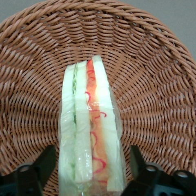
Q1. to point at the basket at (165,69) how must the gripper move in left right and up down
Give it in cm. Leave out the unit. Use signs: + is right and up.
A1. +8.9, +8.4

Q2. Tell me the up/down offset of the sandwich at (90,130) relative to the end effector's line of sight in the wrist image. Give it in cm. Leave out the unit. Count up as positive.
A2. +3.3

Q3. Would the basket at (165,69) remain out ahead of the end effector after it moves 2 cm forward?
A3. Yes.

